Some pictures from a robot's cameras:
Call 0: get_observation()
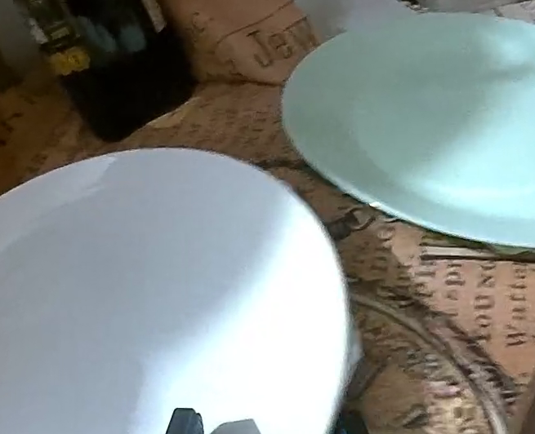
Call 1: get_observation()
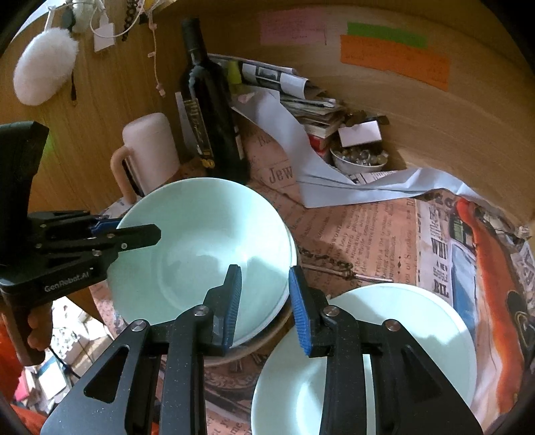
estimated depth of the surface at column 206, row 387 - 12.3 cm.
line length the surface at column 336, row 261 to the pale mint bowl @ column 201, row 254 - 14.0 cm.
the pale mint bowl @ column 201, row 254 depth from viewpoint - 18.1 cm.
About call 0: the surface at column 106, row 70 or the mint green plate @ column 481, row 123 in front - The mint green plate @ column 481, row 123.
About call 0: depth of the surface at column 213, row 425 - 11.3 cm.
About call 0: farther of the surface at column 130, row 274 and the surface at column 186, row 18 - The surface at column 186, row 18.
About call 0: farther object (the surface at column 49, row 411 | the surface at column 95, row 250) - The surface at column 95, row 250.
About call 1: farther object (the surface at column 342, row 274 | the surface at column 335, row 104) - The surface at column 335, row 104.
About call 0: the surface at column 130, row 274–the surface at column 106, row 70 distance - 13.7 cm.
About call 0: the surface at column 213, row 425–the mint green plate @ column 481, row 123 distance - 16.8 cm.
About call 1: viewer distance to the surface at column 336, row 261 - 21.0 cm.
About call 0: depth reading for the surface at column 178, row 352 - 13.7 cm.
